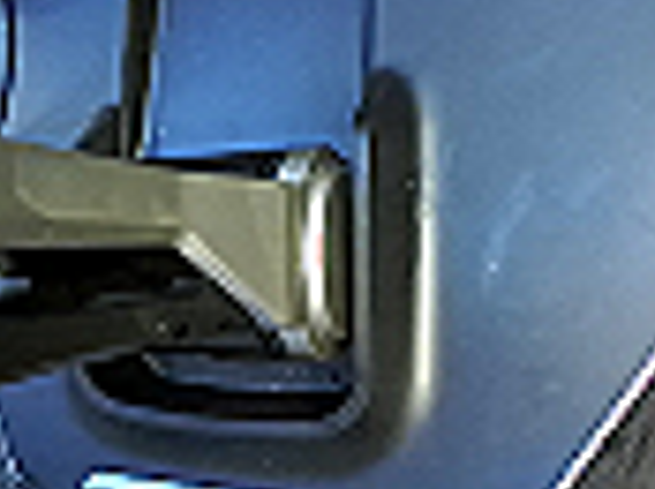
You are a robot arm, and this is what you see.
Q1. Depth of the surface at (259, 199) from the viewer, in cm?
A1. Approximately 32.2 cm

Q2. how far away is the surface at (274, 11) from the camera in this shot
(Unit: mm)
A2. Approximately 497 mm

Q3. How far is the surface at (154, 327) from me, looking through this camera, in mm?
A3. Approximately 269 mm

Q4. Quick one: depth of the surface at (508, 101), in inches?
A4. Approximately 16.0 in

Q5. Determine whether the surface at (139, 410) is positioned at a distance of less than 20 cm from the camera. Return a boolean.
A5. False

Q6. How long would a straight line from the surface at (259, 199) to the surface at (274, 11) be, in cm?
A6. Approximately 23.2 cm

